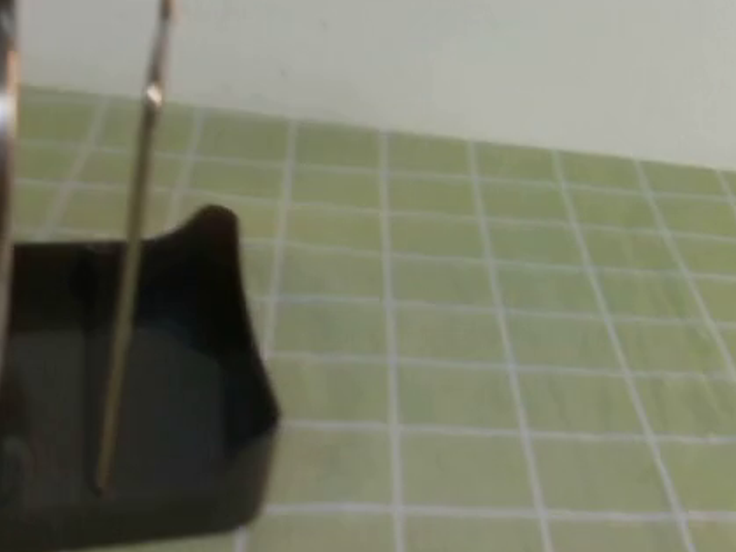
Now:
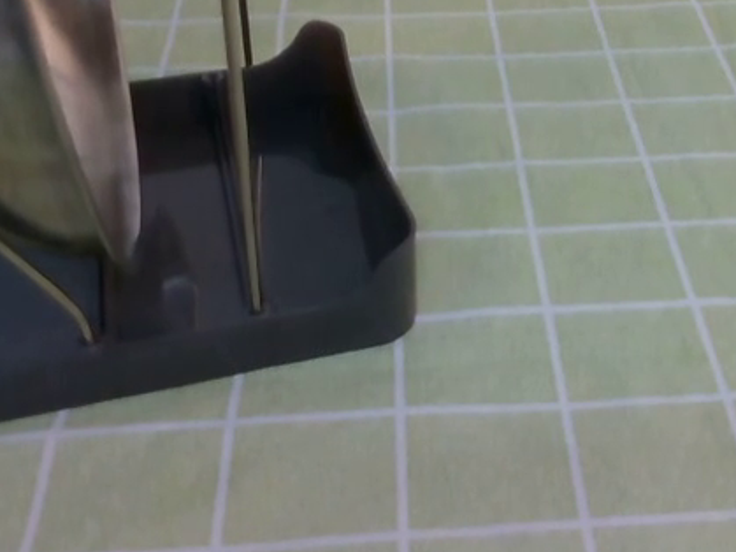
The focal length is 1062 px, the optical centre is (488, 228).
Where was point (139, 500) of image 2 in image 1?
out of view
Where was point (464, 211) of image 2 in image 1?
[330, 402]
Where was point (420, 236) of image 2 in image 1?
[283, 424]
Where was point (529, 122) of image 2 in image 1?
[405, 320]
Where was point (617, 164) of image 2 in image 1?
[484, 370]
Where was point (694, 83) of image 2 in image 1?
[565, 300]
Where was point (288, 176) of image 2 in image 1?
[160, 350]
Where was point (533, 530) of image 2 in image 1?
out of view
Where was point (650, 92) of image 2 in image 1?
[523, 303]
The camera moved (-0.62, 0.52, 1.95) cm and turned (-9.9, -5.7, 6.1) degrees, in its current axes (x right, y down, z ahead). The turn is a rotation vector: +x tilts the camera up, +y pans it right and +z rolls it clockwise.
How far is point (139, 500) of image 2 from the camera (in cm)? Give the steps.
Match in image 1: out of view, so can't triangulate
Depth by eye ≈ 29.5 cm
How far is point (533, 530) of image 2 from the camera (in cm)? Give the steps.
Match in image 1: out of view, so can't triangulate
Depth by eye ≈ 29.2 cm
